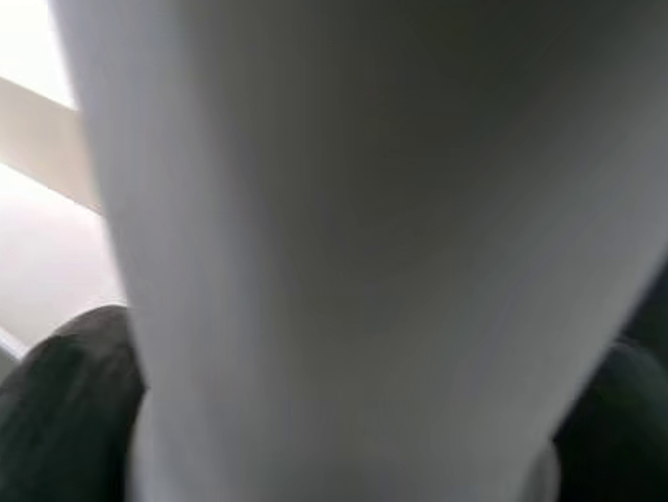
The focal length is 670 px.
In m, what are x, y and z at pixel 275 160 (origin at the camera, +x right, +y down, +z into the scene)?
(-0.004, -0.007, 0.050)

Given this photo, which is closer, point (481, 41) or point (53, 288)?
point (481, 41)

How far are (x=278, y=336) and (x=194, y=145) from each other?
0.060ft

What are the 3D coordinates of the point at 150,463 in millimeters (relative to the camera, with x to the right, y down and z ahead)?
(-18, 20, 63)

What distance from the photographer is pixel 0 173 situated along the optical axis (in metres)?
0.195

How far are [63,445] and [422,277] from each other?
0.115 ft

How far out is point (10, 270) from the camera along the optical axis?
16.8 cm

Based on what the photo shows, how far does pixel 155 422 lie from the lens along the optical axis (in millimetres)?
62

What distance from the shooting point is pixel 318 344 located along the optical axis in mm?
59

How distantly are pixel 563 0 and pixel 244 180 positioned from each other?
0.082ft

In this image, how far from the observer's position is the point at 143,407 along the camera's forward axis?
0.066 m

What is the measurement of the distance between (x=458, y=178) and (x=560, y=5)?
0.013 m

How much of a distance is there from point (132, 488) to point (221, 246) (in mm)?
27

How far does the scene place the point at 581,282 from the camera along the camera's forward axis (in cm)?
6.3

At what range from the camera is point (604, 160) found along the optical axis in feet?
0.180

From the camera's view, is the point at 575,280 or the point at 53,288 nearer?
the point at 575,280

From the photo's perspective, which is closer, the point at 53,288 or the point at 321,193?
the point at 321,193

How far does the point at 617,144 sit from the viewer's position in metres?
0.054

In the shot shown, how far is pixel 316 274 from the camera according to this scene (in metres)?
0.055

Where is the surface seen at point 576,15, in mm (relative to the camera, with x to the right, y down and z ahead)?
(16, -15, 45)
